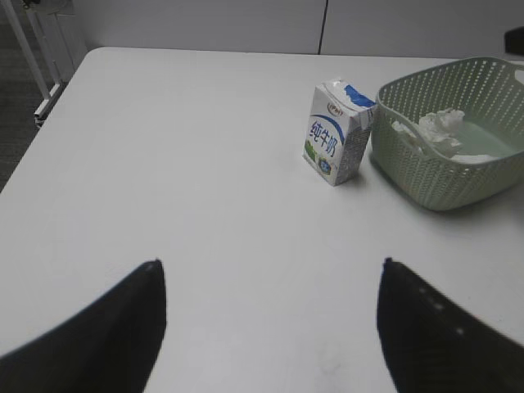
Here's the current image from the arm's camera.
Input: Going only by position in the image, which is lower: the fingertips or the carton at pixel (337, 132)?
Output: The fingertips are lower in the image.
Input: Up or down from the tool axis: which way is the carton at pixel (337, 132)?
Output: For pointing at the carton at pixel (337, 132), the required vertical shift in the gripper's frame is down.
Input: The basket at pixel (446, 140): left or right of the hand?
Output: I'd say right.
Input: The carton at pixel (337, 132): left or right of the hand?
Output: I'd say right.
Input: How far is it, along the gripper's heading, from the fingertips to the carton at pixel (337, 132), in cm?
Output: That'd be 30.9 cm.
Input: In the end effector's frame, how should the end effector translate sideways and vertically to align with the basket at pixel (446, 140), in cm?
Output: It's 20.6 cm right and 4.8 cm down in the gripper's frame.
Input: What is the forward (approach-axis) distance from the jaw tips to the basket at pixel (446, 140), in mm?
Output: 350 mm or so.
